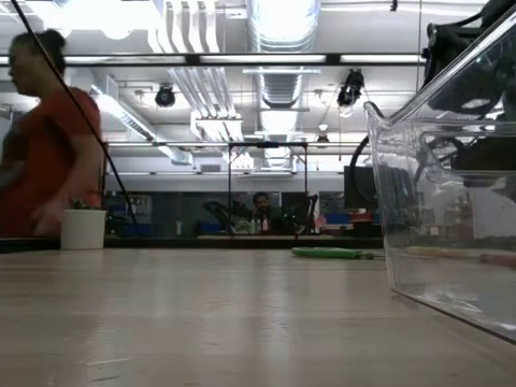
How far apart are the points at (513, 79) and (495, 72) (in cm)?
2.2
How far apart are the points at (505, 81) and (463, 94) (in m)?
0.037
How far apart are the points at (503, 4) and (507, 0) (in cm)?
0.6
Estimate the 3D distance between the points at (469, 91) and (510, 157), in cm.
8.0
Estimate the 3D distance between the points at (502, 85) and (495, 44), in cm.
3.7
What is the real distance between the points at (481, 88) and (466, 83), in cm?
1.9
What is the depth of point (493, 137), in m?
0.361
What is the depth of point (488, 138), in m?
0.366
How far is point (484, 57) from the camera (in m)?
0.313
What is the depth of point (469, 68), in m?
0.312
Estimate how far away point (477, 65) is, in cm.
31.2
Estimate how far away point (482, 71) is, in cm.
31.4
